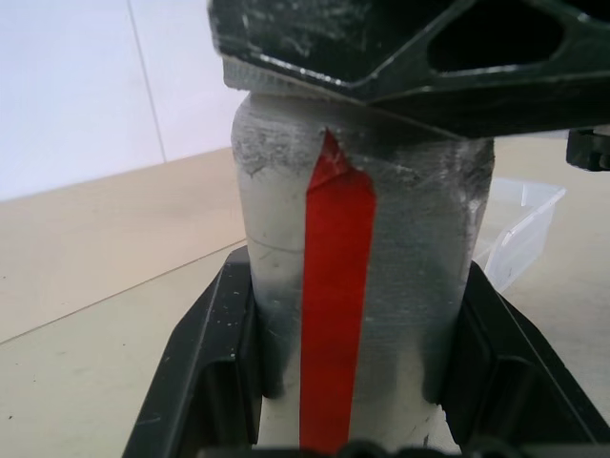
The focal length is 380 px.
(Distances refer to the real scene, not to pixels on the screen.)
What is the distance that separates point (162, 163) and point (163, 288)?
434mm

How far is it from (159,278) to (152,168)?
0.40 metres

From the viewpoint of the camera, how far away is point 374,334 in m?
0.06

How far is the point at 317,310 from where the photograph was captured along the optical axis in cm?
6.1

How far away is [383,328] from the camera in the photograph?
0.06m

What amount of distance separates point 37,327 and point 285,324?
0.22m

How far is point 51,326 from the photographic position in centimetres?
21.9

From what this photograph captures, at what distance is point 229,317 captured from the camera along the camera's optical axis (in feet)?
0.21

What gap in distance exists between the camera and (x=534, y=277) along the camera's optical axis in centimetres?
23.3

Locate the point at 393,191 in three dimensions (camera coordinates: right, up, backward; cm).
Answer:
(1.3, 0.6, -5.4)

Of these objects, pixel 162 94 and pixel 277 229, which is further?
pixel 162 94

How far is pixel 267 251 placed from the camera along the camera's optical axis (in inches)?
2.43

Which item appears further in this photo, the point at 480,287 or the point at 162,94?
the point at 162,94

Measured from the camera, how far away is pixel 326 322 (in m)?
0.06

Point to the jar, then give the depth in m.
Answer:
[356, 286], 0.058 m

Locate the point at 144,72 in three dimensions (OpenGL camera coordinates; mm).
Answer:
(-251, 246, -584)

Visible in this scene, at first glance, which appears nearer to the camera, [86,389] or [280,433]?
[280,433]
